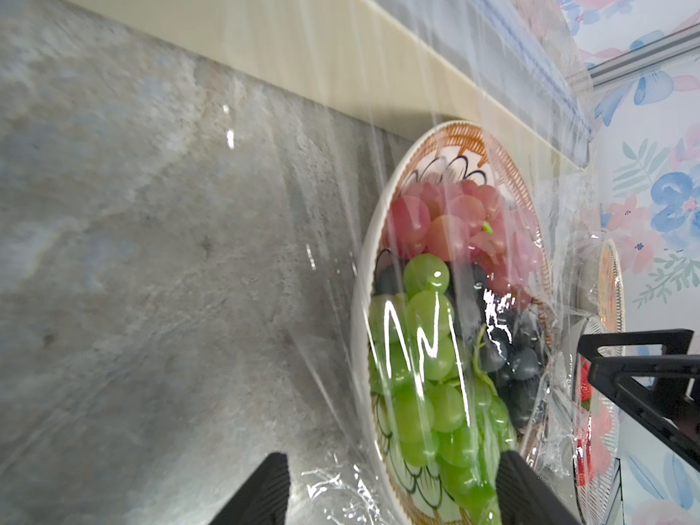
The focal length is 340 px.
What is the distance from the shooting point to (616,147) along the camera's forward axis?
62.7 cm

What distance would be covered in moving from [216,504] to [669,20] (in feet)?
2.813

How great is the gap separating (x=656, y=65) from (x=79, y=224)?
0.882 metres

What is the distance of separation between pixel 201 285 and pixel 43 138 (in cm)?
5.0

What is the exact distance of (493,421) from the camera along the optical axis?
0.471ft

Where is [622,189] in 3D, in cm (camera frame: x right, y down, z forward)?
(55.2, -13.9, 61.5)

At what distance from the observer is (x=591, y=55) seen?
0.610 m

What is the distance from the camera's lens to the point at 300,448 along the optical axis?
0.439 feet

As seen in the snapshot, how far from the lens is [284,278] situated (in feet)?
0.442

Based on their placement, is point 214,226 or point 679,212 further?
point 679,212

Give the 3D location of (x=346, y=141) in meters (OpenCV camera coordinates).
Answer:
(0.000, -0.052, 0.161)

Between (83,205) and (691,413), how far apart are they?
0.280m

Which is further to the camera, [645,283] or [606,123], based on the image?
[606,123]

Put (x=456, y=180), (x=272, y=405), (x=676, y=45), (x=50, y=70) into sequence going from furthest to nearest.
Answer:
(x=676, y=45) → (x=456, y=180) → (x=272, y=405) → (x=50, y=70)

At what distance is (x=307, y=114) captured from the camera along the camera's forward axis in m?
0.147

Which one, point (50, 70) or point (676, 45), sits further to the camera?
point (676, 45)

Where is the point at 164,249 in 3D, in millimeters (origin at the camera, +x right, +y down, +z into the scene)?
(-54, -3, 110)

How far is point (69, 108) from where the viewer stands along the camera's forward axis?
0.099 metres

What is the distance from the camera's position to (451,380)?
135 millimetres

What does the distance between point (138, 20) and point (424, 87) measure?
4.10 inches

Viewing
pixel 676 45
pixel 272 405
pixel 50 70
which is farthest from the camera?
pixel 676 45

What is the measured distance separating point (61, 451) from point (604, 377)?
236mm

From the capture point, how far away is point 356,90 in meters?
0.149
